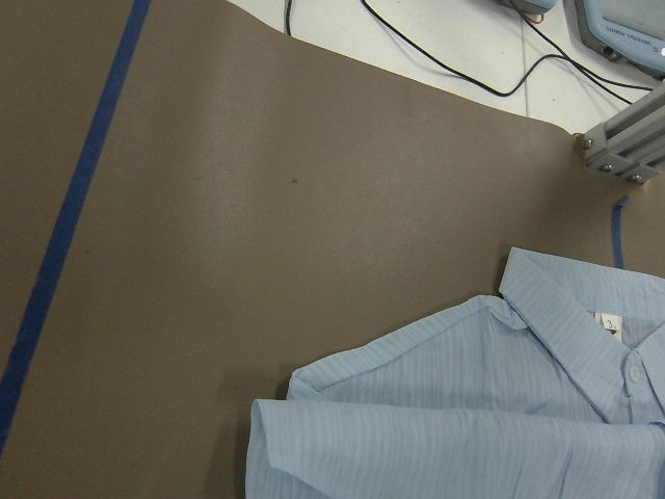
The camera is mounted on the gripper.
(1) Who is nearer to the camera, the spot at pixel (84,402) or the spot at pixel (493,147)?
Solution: That would be the spot at pixel (84,402).
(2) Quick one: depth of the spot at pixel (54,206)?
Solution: It's about 26.1 cm away.
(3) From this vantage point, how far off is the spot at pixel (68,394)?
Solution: 23.5 cm, roughly.
